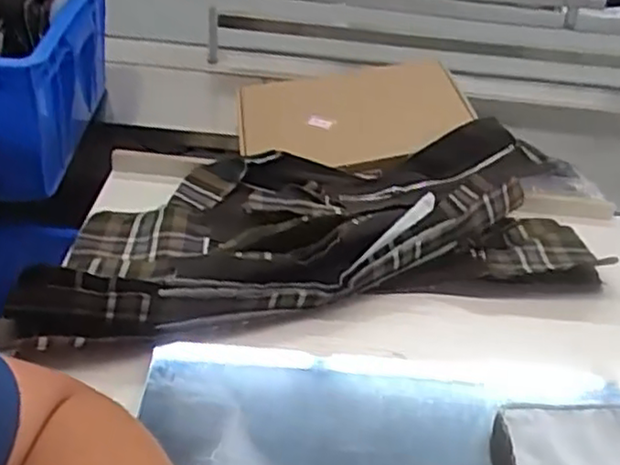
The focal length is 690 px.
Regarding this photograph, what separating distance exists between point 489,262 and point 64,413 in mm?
470

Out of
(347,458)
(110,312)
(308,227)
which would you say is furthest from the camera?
(308,227)

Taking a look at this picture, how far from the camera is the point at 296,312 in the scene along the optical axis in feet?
2.062

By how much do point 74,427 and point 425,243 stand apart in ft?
1.309

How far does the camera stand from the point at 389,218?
71.0cm

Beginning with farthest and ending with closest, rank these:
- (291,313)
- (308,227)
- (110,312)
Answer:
(308,227), (291,313), (110,312)

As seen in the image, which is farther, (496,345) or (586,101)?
(586,101)

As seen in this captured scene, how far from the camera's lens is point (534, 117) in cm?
125.1

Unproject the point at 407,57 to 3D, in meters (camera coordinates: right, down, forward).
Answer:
(0.161, -0.291, 1.149)

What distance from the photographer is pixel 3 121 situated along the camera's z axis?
0.803 meters

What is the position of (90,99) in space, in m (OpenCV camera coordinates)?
(-0.331, -0.201, 1.045)

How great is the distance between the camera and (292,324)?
63.0 cm

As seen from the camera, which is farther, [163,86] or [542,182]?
[163,86]

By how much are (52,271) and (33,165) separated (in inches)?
13.32

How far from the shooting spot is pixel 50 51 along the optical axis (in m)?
0.836

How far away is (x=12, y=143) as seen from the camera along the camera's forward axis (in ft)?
2.713

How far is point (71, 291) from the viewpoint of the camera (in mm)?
549

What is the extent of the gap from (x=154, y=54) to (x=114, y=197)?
46.0cm

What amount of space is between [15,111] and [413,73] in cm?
63.8

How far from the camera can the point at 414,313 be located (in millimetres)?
675

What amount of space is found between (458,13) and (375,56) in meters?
0.636

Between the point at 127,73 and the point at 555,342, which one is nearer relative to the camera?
the point at 555,342

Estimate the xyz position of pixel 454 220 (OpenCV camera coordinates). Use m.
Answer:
(0.149, -0.012, 0.711)
